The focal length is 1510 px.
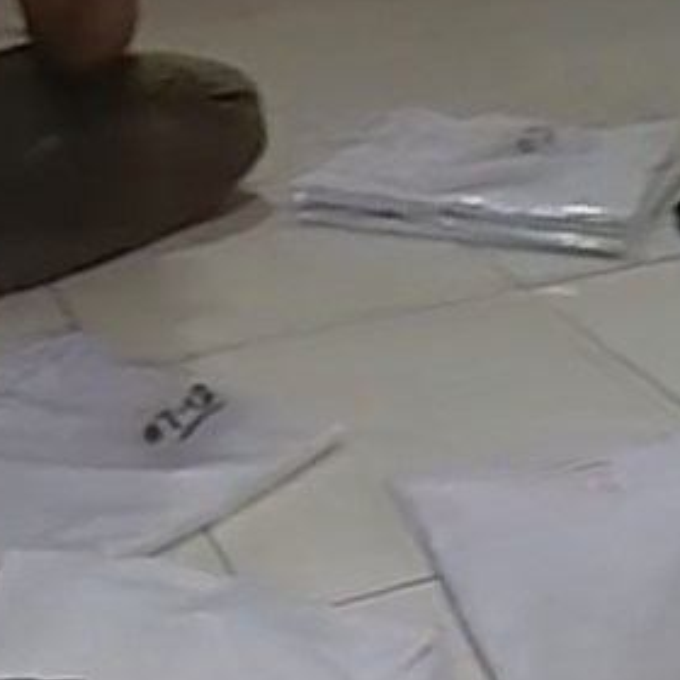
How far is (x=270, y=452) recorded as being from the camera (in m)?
1.063

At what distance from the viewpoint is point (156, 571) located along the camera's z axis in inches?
34.15

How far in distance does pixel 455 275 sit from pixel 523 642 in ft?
2.023

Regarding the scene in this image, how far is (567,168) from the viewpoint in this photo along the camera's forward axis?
148.2cm

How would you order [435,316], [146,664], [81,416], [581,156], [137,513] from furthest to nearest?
[581,156]
[435,316]
[81,416]
[137,513]
[146,664]

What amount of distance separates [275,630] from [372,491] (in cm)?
24.3

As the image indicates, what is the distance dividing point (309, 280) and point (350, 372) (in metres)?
0.206

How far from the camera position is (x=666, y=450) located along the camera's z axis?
1.074 m

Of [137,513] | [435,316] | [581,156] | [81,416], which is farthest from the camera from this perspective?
[581,156]

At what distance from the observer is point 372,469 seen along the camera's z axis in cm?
107.0

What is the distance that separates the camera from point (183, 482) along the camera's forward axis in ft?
3.434

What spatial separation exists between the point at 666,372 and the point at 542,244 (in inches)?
10.21

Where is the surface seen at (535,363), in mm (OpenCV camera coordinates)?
(159, 19, 1226)

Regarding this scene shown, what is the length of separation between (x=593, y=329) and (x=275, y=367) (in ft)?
0.961

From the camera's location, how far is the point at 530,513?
3.334 feet

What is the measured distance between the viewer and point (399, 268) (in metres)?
1.480

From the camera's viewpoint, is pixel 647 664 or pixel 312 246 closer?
pixel 647 664

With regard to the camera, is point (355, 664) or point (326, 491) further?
point (326, 491)

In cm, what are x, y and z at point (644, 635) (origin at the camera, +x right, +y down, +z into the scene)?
(18.0, 17.4, 87.8)

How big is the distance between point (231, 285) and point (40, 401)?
306mm

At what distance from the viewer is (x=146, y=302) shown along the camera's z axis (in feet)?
4.489

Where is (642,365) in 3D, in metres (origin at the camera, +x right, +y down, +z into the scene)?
(0.241, 0.021, 1.203)

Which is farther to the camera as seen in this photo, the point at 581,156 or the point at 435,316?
the point at 581,156
